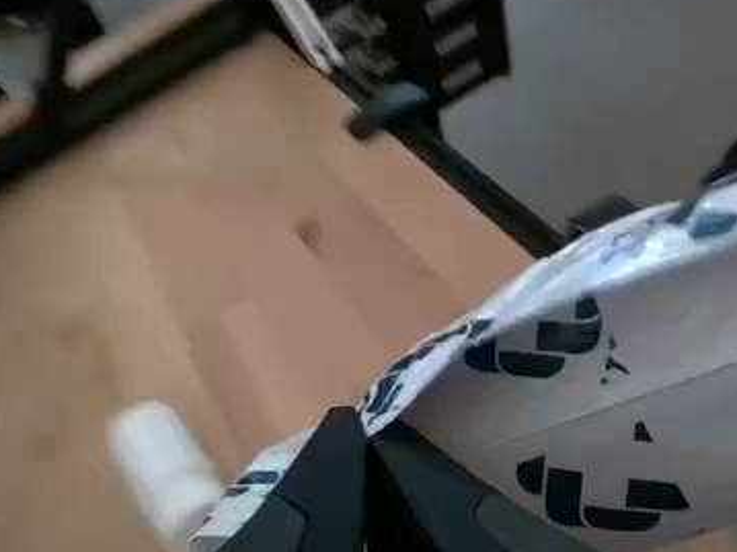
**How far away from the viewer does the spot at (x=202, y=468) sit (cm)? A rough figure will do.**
30 cm

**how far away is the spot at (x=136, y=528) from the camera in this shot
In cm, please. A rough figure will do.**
32 cm

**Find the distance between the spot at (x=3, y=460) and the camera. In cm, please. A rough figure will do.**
37 cm

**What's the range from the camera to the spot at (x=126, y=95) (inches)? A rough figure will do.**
23 in

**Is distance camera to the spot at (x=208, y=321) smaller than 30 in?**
Yes

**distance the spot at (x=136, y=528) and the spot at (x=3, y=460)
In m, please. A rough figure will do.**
0.12 m

